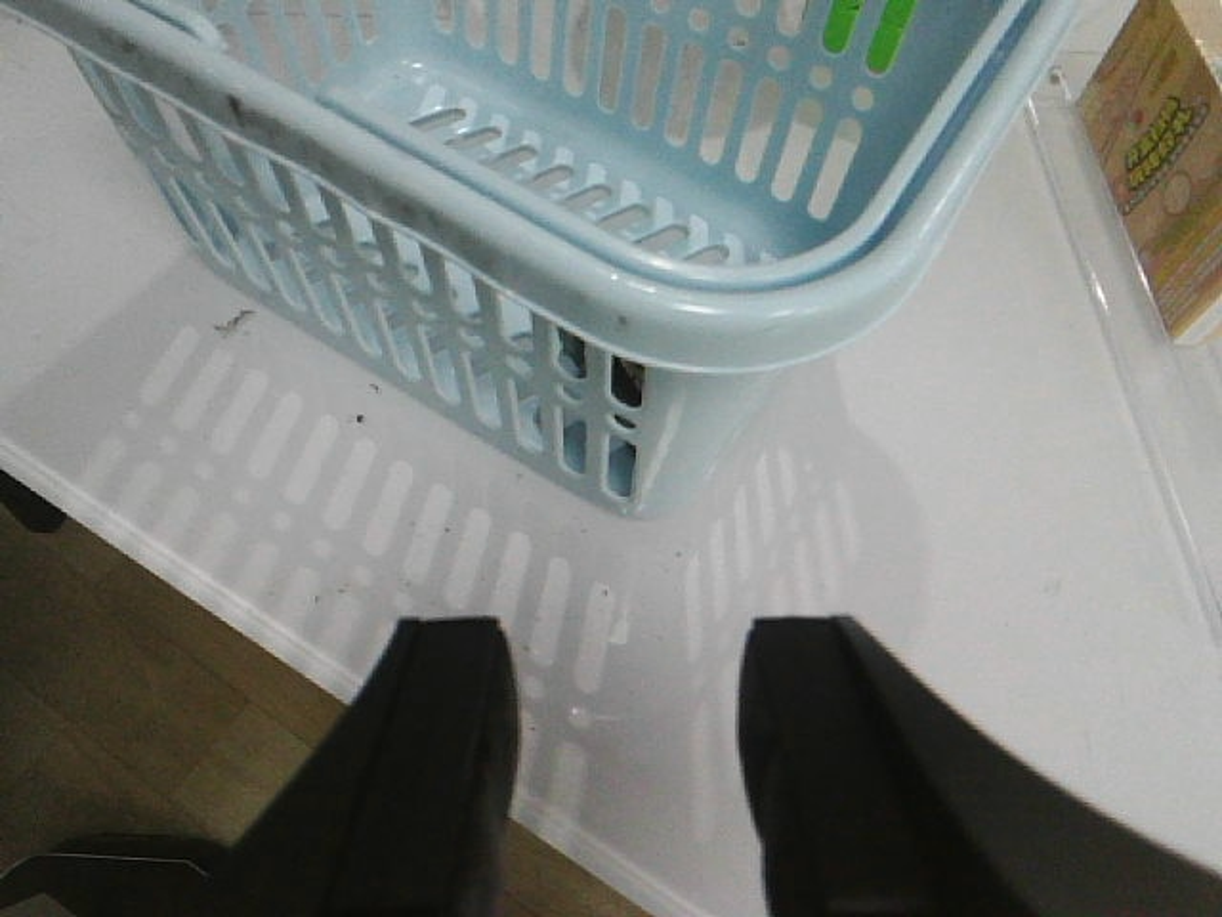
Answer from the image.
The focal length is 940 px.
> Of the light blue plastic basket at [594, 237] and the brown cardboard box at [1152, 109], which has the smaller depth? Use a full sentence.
Comparing how far the light blue plastic basket at [594, 237] and the brown cardboard box at [1152, 109] are from the camera, the nearer is the light blue plastic basket.
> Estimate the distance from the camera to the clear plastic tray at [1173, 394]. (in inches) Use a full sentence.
The clear plastic tray at [1173, 394] appears at a camera distance of 16.8 inches.
